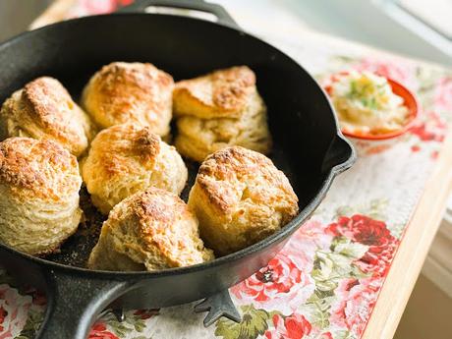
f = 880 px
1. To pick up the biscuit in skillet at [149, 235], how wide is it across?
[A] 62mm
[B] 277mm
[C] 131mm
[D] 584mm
A
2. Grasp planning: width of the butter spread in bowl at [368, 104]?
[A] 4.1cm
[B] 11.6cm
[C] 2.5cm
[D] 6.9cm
D
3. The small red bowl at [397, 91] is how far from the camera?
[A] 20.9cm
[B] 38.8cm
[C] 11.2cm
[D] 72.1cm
D
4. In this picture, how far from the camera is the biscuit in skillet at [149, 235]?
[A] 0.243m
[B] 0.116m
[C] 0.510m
C
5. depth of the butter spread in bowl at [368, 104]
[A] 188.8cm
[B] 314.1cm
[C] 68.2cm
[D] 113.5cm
C
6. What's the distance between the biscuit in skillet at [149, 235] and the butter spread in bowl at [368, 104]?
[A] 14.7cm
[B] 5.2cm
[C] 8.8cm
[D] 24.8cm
D
